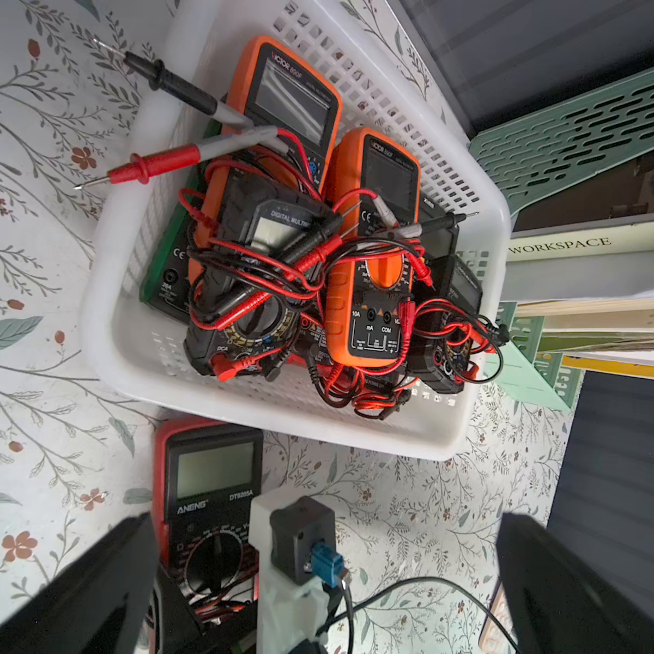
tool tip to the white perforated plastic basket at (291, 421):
14.8 centimetres.
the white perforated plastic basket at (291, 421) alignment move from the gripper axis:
Left by 1.9 centimetres, down by 7.4 centimetres.
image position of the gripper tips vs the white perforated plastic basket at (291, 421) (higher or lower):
Lower.
